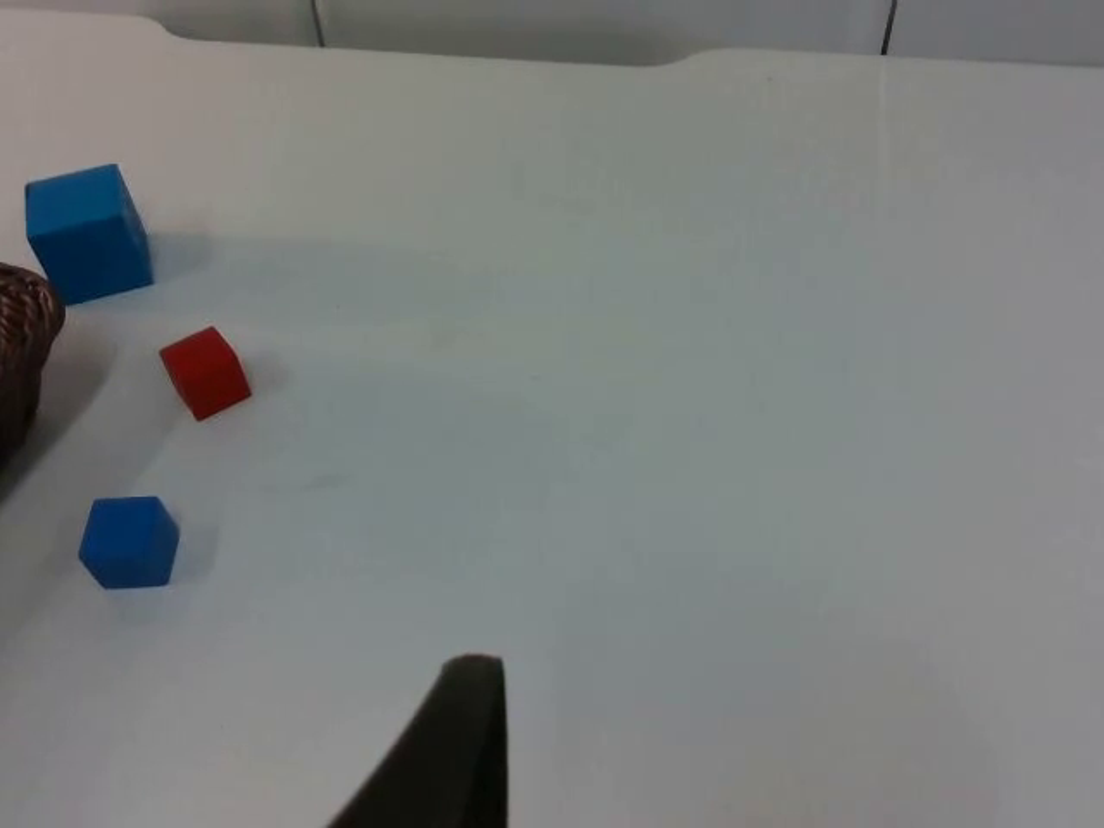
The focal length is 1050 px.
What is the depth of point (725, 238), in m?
0.598
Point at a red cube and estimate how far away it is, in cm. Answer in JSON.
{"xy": [206, 371], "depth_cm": 50.8}
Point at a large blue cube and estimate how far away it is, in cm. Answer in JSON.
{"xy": [88, 233], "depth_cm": 55.4}
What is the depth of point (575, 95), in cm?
70.0
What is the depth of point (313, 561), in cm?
46.5
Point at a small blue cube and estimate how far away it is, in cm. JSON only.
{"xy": [130, 542], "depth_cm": 44.4}
